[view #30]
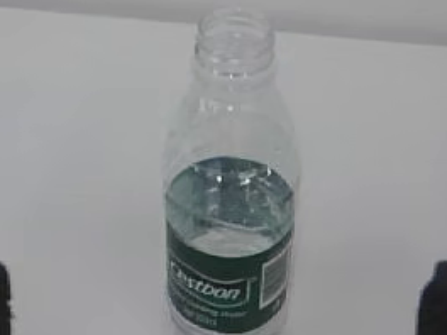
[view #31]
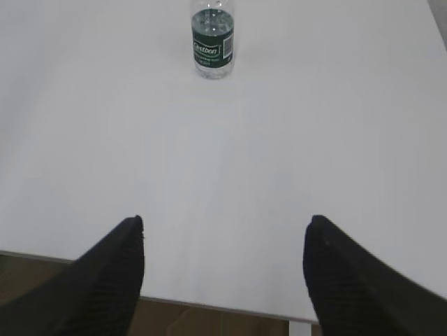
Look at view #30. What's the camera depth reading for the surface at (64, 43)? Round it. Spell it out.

fifty-nine centimetres

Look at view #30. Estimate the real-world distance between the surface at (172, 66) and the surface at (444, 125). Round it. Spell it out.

nineteen centimetres

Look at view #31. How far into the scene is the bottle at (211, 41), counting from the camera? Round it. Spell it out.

forty-five centimetres

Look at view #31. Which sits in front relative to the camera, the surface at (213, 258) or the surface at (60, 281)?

the surface at (60, 281)

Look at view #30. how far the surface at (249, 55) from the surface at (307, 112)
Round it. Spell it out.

twenty-four centimetres

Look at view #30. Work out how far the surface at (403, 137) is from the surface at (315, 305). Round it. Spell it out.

fourteen centimetres

